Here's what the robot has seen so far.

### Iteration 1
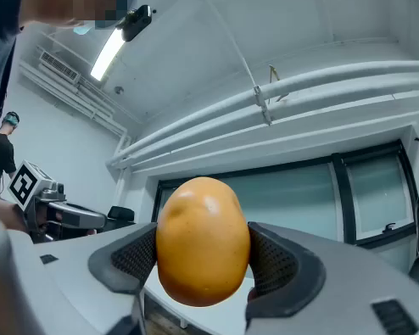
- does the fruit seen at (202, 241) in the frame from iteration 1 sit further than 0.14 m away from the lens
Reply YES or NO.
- NO.

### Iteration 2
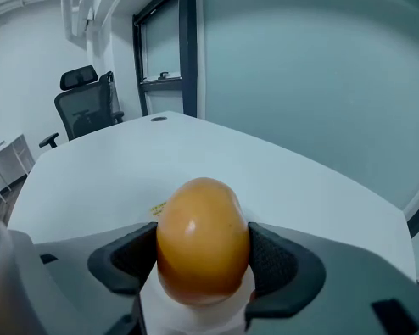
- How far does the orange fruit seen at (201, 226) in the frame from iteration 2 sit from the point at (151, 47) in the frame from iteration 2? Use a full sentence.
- The straight-line distance between the point at (151, 47) in the frame from iteration 2 and the orange fruit seen at (201, 226) in the frame from iteration 2 is 1.78 m.
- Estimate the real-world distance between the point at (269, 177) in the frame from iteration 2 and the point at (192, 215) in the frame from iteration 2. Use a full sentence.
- The distance of the point at (269, 177) in the frame from iteration 2 from the point at (192, 215) in the frame from iteration 2 is about 0.20 m.
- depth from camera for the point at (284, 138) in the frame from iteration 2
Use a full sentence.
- The distance between the lens and the point at (284, 138) in the frame from iteration 2 is 0.70 m.
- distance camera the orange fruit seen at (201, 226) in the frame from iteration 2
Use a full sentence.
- The photo places the orange fruit seen at (201, 226) in the frame from iteration 2 at a depth of 0.06 m.
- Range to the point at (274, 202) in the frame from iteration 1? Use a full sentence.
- From the lens, the point at (274, 202) in the frame from iteration 1 is about 1.38 m away.
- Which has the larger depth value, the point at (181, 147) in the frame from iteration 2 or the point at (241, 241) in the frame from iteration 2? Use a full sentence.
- Checking the point at (181, 147) in the frame from iteration 2 against the point at (241, 241) in the frame from iteration 2, the farther from the camera turns out to be the point at (181, 147) in the frame from iteration 2.
